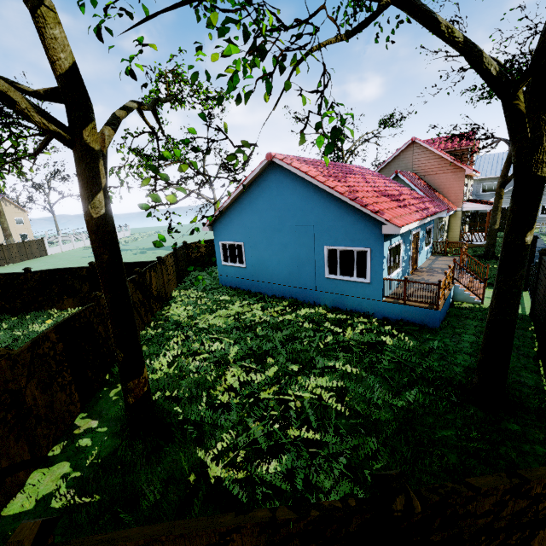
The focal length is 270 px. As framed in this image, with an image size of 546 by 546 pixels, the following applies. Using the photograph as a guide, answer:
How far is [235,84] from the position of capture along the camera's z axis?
269 centimetres

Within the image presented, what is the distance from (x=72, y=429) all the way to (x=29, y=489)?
4.66 feet

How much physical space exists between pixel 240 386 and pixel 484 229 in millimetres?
35034

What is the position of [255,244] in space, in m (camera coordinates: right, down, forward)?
(-0.93, -1.52, 14.48)

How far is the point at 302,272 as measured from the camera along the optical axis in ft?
42.6

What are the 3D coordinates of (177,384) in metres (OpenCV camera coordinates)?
(-2.63, 3.08, 7.55)

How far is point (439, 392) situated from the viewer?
22.2 feet

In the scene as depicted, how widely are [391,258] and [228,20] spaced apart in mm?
10685

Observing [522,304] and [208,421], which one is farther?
[522,304]

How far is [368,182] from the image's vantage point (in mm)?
14188

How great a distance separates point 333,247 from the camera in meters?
11.6

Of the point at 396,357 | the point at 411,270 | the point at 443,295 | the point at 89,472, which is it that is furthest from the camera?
the point at 411,270

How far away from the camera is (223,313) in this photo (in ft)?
41.5

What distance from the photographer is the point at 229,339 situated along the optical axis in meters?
10.5

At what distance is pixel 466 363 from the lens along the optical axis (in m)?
7.87

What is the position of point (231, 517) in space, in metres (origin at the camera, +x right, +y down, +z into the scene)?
(-0.33, 1.97, 2.20)

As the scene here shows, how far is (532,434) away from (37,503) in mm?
9504

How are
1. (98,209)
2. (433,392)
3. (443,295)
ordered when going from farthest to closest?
(443,295), (433,392), (98,209)

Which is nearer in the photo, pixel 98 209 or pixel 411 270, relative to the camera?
pixel 98 209

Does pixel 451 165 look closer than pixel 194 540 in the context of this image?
No

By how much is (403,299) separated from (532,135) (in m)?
6.44

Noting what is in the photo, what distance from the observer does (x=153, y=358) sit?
29.6ft

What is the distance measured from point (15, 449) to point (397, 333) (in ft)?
34.8
